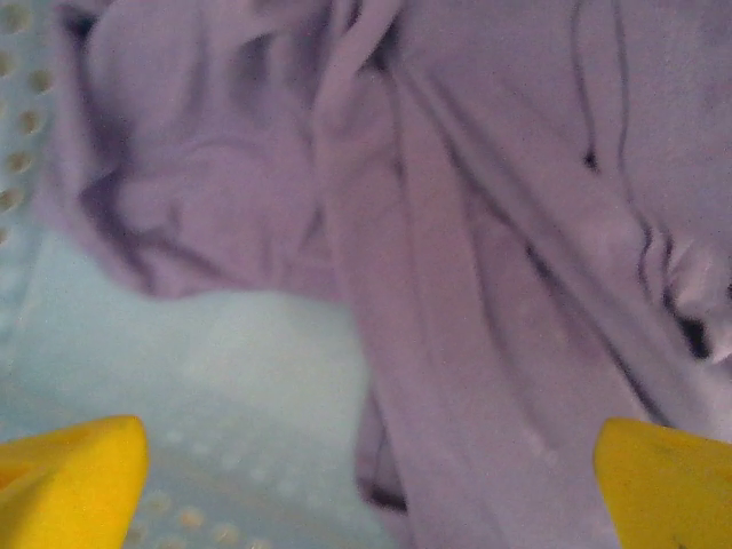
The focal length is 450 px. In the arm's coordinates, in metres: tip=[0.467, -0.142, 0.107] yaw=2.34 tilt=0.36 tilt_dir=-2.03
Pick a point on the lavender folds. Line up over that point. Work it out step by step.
Lavender folds: at (480, 229)
Where the gripper would land: (391, 362)
Error right in the picture ≈ 0.025 m
Error up in the picture ≈ 0.043 m
Picture right, in the arm's axes = (cos(yaw), sin(yaw)) = (cos(2.34), sin(2.34)) = (-0.696, 0.718)
Picture up, in the arm's axes = (-sin(yaw), cos(yaw)) = (-0.718, -0.696)
Move = error right × picture right + error up × picture up = 0.025 × (-0.696, 0.718) + 0.043 × (-0.718, -0.696) = (-0.048, -0.012) m
Goal = tip + move = (0.467, -0.142) + (-0.048, -0.012) = (0.419, -0.154) m
Distance to move = √((-0.048)² + (-0.012)²) = 0.049 m
Lined up before moving (within 0.02 m)? 0.049 ≥ 0.02, so no
